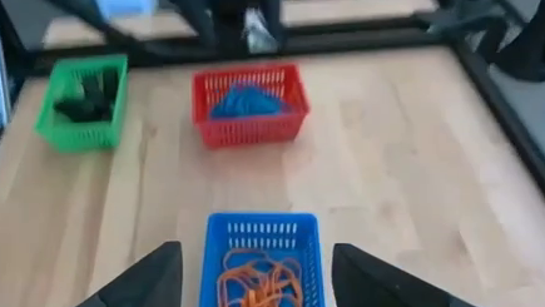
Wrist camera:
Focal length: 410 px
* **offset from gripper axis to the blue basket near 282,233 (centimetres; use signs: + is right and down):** (+5.7, +14.2)
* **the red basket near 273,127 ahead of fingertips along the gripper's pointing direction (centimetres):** 43.7
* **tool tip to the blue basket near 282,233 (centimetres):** 33.8
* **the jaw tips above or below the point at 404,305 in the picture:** above
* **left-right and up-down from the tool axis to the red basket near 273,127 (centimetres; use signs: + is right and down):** (+5.9, +5.3)
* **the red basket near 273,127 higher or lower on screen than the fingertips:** higher
